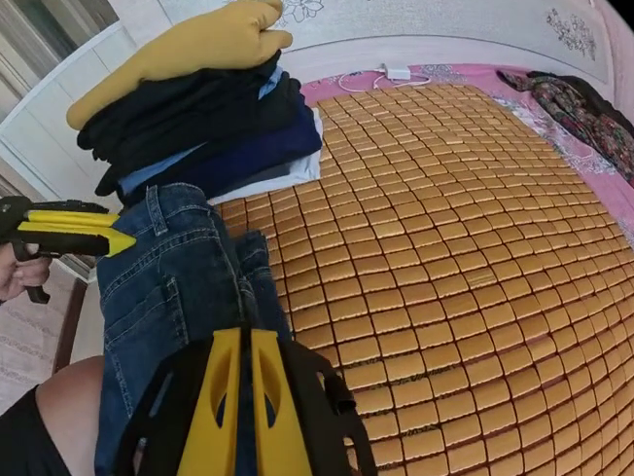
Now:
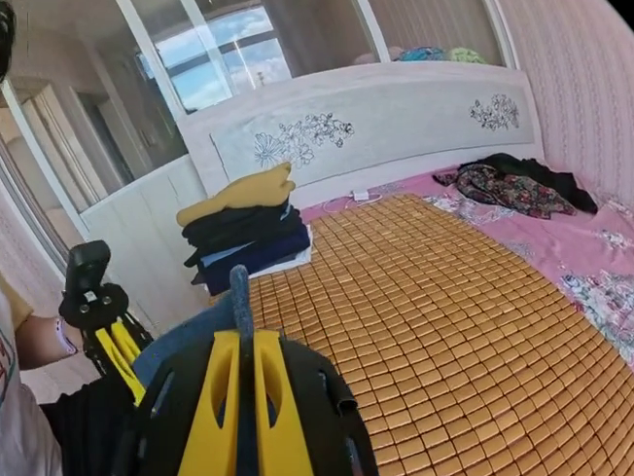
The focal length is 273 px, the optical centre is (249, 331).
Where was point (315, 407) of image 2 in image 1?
on the gripper
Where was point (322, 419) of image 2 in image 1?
on the gripper
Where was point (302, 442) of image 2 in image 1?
on the gripper
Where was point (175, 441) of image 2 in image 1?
on the gripper
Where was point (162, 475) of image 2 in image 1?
on the gripper
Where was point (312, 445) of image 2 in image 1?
on the gripper
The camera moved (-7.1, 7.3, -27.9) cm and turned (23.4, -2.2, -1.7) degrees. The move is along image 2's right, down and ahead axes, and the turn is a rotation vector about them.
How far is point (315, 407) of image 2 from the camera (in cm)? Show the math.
Match in image 1: it moves with the camera, so can't triangulate
Estimated depth: about 8.0 cm
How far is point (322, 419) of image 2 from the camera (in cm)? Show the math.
Match in image 1: it moves with the camera, so can't triangulate
Estimated depth: about 7.6 cm
